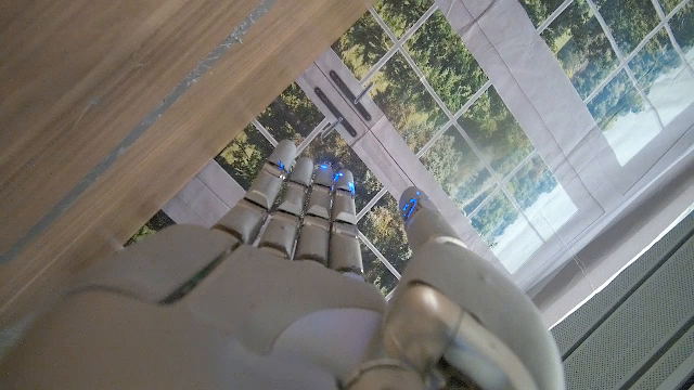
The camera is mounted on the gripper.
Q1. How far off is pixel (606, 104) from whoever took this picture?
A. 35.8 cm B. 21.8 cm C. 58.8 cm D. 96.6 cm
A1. C.

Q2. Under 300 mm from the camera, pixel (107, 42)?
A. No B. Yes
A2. B.

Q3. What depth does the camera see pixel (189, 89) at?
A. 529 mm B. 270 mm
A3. B.

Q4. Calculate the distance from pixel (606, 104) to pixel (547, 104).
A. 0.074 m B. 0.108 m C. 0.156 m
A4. C.

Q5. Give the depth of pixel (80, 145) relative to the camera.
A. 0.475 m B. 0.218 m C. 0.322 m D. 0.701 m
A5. B.

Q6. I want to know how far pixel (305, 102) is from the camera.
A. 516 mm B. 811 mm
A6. A.

